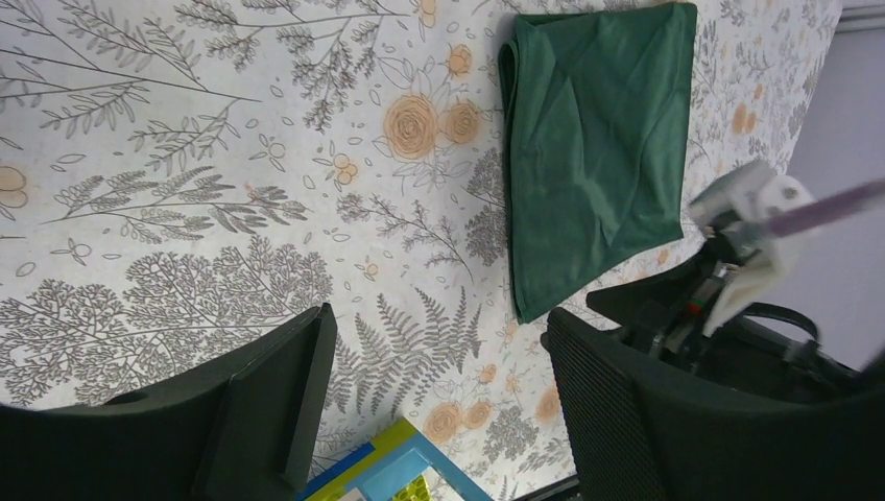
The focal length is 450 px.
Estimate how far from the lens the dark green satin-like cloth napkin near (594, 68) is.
36.2 centimeters
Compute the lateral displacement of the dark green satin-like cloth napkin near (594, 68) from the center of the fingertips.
12.3 centimeters right
